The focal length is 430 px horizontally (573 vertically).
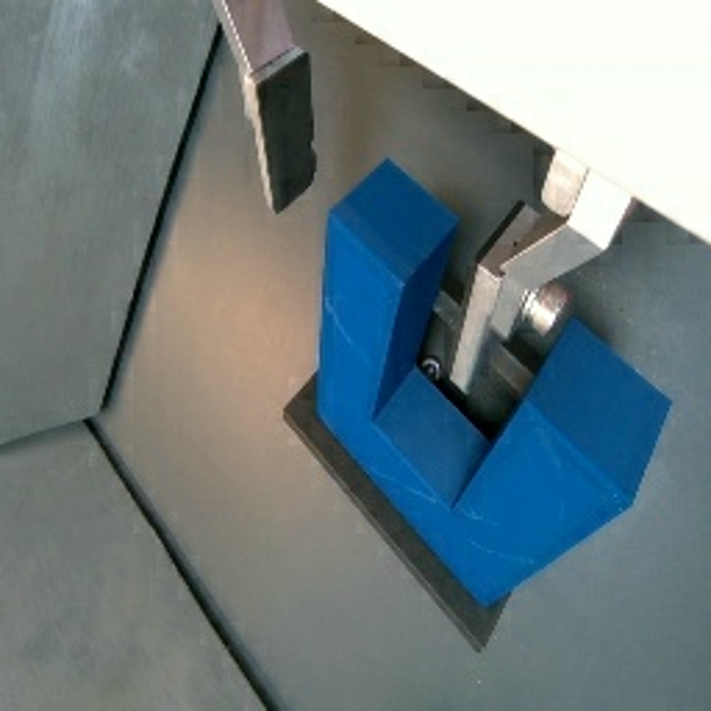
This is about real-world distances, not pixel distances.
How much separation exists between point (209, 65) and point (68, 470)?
246 millimetres

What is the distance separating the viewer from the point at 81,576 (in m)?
0.30

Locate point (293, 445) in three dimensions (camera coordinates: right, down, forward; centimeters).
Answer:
(-3.3, 4.1, 25.9)

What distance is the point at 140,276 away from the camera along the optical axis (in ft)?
1.01

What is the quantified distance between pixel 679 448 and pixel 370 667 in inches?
6.95

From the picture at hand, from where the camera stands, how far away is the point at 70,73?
0.25m

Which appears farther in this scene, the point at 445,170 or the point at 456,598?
the point at 445,170

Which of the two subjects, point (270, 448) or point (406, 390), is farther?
point (270, 448)

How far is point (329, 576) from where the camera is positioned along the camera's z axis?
10.03 inches

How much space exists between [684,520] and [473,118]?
6.16 inches

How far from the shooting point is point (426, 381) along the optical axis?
187mm

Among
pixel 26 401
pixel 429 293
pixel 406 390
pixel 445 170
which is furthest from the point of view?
pixel 26 401

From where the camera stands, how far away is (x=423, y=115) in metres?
0.21

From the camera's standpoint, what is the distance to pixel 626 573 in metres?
0.18

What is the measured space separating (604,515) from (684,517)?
0.323 feet

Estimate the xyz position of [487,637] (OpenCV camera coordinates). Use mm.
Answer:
(58, 88, 179)

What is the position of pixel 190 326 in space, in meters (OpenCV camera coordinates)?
(-0.106, -0.014, 0.290)

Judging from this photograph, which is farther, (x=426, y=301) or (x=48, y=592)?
(x=48, y=592)

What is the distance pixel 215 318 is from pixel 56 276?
11.2 cm

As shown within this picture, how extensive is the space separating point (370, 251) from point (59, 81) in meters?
0.23

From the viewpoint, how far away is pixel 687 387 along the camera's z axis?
6.72 inches

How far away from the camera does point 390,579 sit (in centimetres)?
23.7

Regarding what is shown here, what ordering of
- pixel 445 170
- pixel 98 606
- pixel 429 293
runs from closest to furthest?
pixel 429 293 < pixel 445 170 < pixel 98 606
